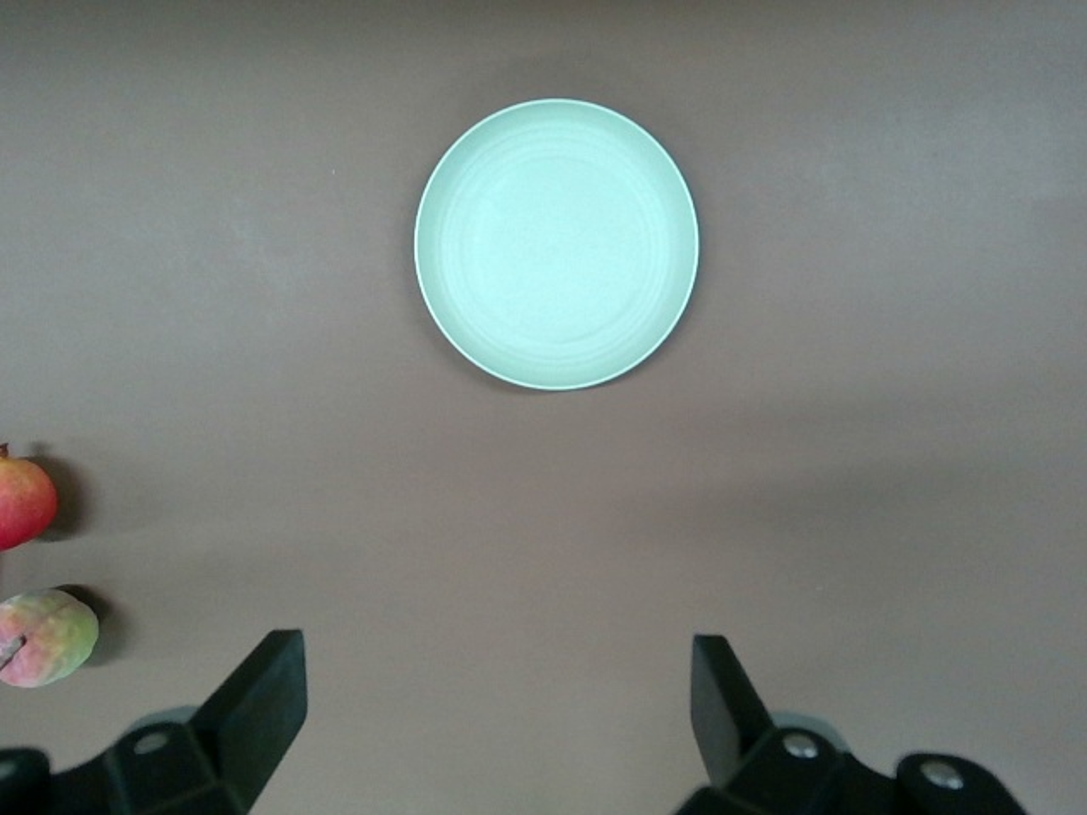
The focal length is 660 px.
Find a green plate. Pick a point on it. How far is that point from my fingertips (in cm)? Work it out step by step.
Where the fingertips would meet: pixel (504, 649), depth ≈ 16.4 cm
Green plate: pixel (556, 245), depth ≈ 54.4 cm
Ahead = object depth - fingertip depth = 54.4 - 16.4 = 38.0 cm
Right of the fingertips ≈ 1.8 cm
Down from the fingertips ≈ -19.6 cm
Total distance = √(ahead² + right² + down²) = √(38.0² + 1.8² + (-19.6)²) = 42.8 cm
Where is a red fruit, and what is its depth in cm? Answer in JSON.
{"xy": [22, 503], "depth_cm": 52.5}
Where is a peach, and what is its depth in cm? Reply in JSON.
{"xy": [43, 637], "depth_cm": 53.3}
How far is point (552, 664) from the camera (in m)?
0.605
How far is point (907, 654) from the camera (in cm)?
60.4
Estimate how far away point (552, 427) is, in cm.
57.0
